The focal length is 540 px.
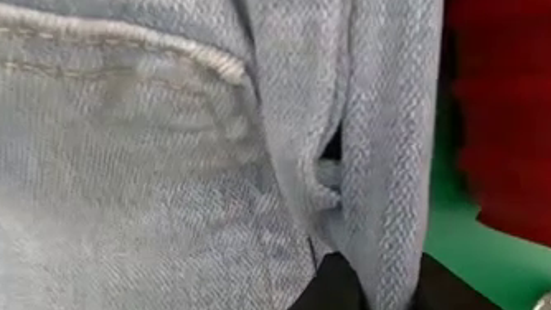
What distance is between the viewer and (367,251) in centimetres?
9.5

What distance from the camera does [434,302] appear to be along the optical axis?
0.079 meters

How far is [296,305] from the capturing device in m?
0.079

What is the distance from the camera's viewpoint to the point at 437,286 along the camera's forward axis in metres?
0.085

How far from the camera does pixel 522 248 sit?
0.287 metres

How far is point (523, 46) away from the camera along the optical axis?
0.213 metres
